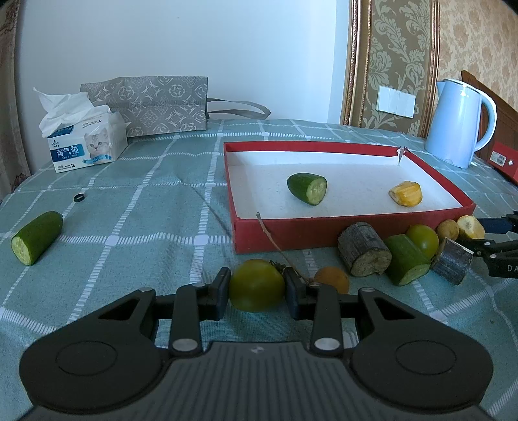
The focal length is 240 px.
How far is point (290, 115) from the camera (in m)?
0.771
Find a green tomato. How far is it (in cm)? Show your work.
Position in the image: (256, 285)
Edge pixels: (257, 258), (257, 312)
Size in pixels = 312 − 258 = 54 px
Physical size ≈ 3.1 cm
Depth = focal length × physical size ÷ size in pixels = 240 × 3.1 ÷ 54 = 13.8 cm
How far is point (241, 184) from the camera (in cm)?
28.8
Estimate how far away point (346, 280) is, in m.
0.150
